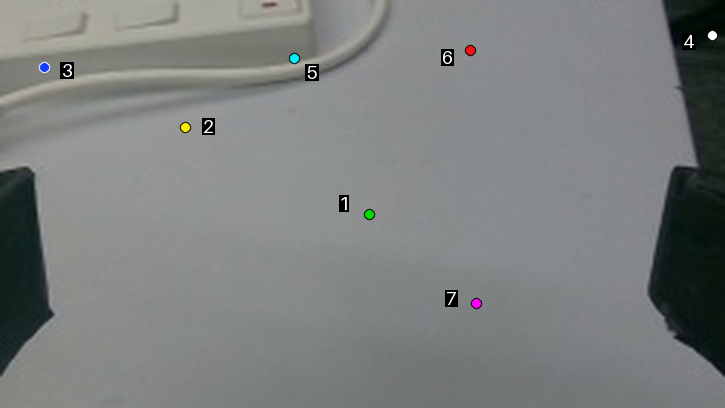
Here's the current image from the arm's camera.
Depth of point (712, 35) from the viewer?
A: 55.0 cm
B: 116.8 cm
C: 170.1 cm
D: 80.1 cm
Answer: B: 116.8 cm
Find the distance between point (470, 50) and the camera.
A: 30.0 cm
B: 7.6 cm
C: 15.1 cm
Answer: A: 30.0 cm
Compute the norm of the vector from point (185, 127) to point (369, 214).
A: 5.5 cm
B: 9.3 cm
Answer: B: 9.3 cm
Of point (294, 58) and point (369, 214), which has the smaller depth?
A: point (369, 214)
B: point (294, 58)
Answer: A: point (369, 214)
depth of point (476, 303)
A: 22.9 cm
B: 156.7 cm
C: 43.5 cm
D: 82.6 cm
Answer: A: 22.9 cm
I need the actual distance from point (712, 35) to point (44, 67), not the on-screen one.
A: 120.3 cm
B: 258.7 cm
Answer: A: 120.3 cm
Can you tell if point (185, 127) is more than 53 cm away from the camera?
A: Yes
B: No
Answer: B: No
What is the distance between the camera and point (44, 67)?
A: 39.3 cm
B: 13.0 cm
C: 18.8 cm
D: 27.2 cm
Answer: D: 27.2 cm
